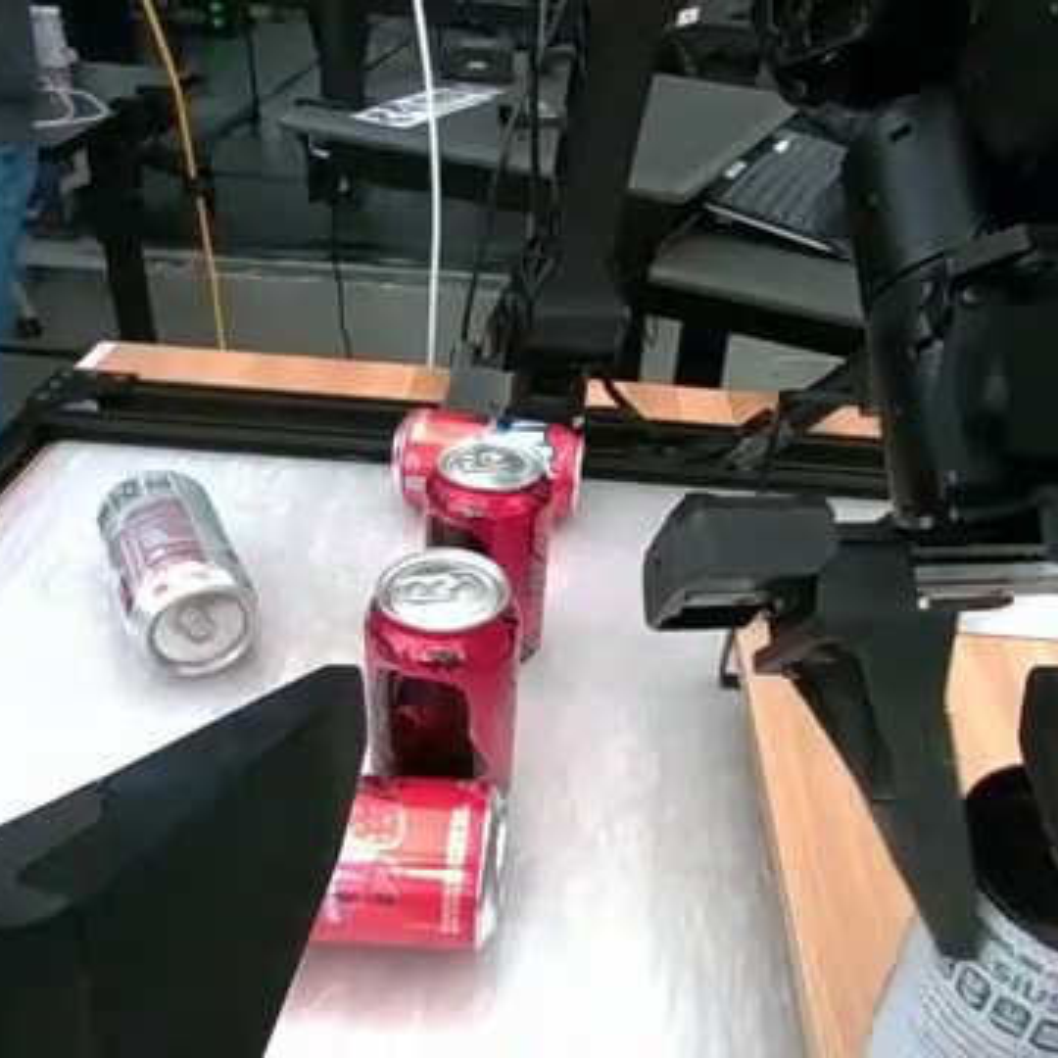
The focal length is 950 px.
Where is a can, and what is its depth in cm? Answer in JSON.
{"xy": [189, 598], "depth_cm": 47.4}
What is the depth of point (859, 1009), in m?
0.344
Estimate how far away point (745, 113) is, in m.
1.235
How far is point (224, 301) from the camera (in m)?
2.873
